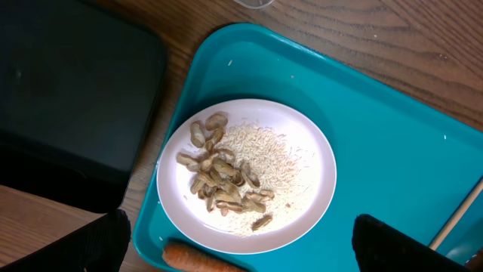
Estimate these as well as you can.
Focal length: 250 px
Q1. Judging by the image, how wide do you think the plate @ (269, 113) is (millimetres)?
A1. 185

